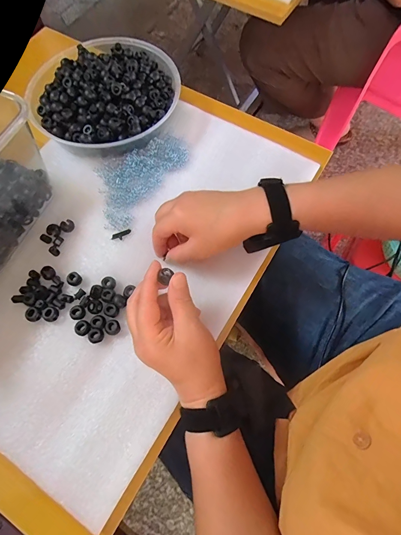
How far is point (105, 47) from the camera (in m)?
0.462
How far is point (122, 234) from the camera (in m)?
0.428
